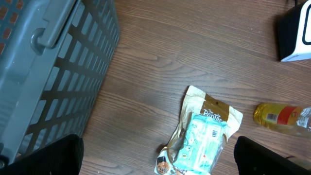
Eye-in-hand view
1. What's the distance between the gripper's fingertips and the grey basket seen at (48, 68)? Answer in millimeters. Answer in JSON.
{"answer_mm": 118}
